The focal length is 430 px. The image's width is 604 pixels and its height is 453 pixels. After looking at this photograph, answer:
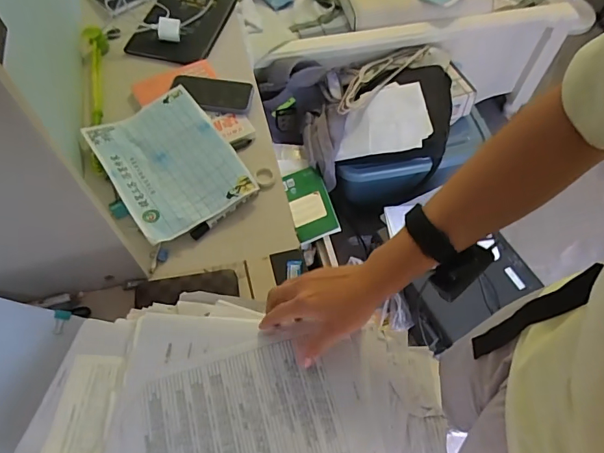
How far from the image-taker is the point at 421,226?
1.444 ft

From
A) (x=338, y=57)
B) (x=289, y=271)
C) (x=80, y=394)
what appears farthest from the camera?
(x=338, y=57)

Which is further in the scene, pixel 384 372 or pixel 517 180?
pixel 384 372

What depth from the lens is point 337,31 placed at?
1.432 metres

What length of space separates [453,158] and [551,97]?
1.029 m

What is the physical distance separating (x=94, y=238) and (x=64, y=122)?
1.947ft

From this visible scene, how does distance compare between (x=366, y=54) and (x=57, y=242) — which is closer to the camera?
(x=57, y=242)

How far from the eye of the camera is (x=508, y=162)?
41.8 cm

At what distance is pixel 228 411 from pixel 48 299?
1.181ft

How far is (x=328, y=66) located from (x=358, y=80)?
124mm

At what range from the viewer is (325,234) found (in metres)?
1.264

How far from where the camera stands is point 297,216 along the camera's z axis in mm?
1301

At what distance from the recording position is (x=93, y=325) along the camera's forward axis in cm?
54.8

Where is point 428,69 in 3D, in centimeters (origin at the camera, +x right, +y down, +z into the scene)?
(39.1, -48.5, 133.9)

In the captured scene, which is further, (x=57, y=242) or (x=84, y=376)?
(x=57, y=242)

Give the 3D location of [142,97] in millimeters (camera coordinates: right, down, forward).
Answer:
(-316, -255, 880)

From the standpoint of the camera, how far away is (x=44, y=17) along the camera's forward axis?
0.961 m

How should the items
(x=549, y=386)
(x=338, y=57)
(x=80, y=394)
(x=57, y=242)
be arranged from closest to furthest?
(x=549, y=386), (x=80, y=394), (x=57, y=242), (x=338, y=57)

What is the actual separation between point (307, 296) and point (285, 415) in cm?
13.7

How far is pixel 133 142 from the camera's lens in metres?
0.806

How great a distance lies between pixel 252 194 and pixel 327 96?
0.692 m

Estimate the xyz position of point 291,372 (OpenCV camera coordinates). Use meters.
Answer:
(-0.011, 0.170, 0.504)

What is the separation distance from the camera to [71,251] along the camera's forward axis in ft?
1.983
